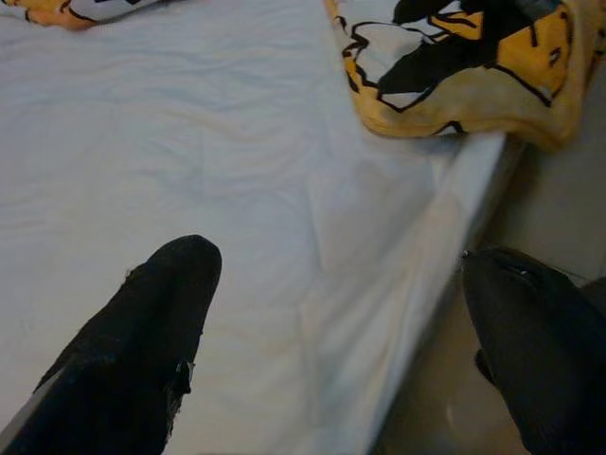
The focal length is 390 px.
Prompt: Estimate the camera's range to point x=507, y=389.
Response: about 0.078 metres

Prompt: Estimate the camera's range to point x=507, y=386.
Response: about 0.078 metres

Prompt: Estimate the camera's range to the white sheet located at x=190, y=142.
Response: about 0.388 metres

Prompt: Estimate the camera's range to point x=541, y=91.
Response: about 0.362 metres

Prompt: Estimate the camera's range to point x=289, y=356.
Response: about 0.278 metres

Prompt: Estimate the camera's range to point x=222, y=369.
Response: about 0.274 metres

